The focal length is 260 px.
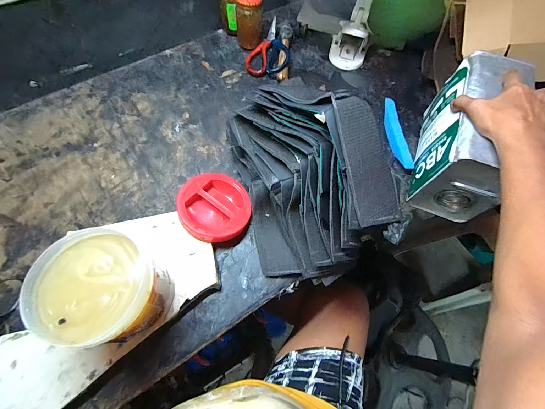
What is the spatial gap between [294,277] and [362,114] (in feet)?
0.88

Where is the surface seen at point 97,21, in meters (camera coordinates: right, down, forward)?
(-0.367, -0.382, 0.548)

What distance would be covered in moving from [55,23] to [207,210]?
496mm

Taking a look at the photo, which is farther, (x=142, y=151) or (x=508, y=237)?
(x=142, y=151)

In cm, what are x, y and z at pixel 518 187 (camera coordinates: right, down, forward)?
(26.9, -1.8, 28.6)

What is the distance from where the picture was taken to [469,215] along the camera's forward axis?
455 mm

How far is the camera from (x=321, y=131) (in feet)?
1.24

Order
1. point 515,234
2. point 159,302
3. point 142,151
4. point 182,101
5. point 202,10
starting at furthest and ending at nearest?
point 202,10, point 182,101, point 142,151, point 159,302, point 515,234

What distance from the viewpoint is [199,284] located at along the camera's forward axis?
0.40 m

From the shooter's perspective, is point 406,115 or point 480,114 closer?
point 480,114

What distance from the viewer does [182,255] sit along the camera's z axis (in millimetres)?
416

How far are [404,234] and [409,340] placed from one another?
426mm

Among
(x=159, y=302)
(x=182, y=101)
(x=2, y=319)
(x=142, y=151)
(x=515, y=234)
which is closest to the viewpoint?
(x=515, y=234)

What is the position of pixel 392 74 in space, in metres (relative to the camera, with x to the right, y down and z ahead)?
(0.292, -0.317, 0.640)

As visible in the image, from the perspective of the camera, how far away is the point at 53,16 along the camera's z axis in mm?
513

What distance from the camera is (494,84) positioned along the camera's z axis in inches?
15.73

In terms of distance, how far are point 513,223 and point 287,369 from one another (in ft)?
1.42

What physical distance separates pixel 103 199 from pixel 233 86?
364 millimetres

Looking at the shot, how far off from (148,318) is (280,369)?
30.9 cm

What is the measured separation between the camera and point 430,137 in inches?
18.14

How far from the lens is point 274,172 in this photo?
40.6cm

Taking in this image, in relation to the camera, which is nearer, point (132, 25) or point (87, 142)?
point (87, 142)

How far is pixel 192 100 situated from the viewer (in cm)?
58.3
